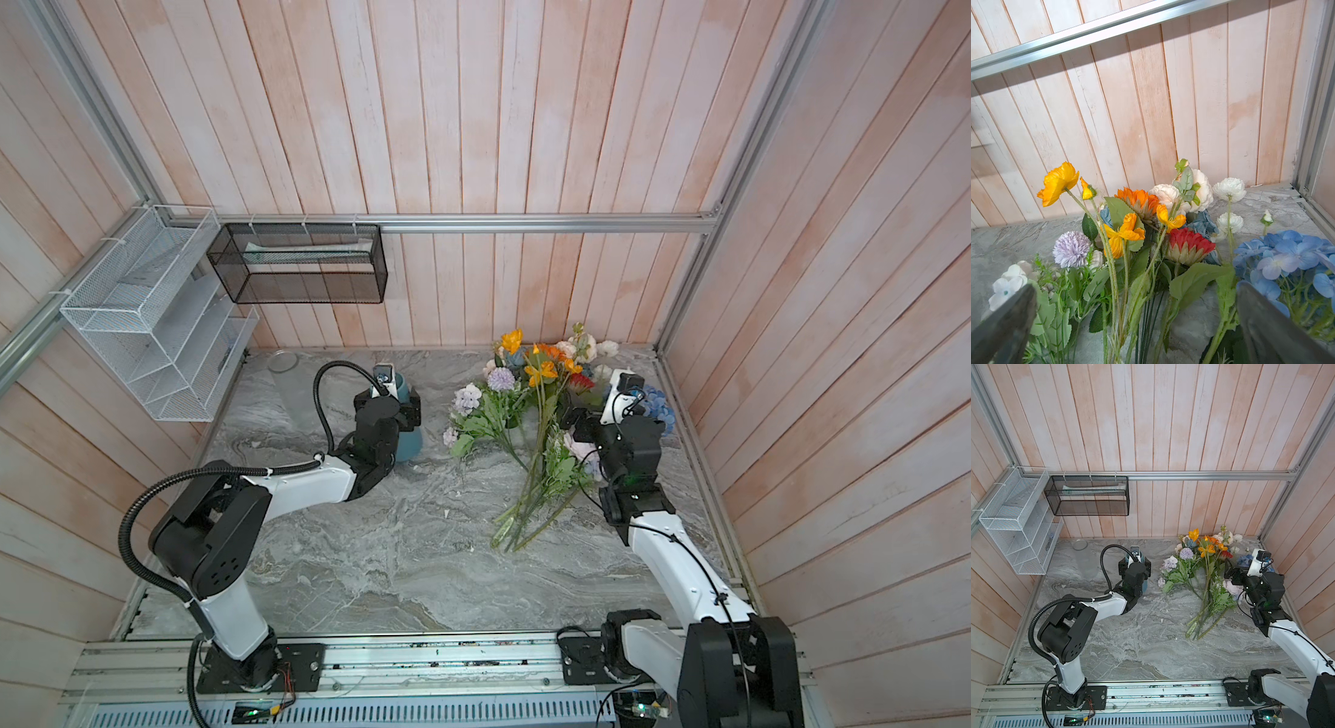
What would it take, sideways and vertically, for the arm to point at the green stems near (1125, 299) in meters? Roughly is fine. left by 0.01 meters, down by 0.16 meters
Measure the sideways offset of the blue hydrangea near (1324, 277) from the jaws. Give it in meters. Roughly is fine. right by 0.19 meters
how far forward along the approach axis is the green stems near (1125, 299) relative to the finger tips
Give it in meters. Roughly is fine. about 0.10 meters
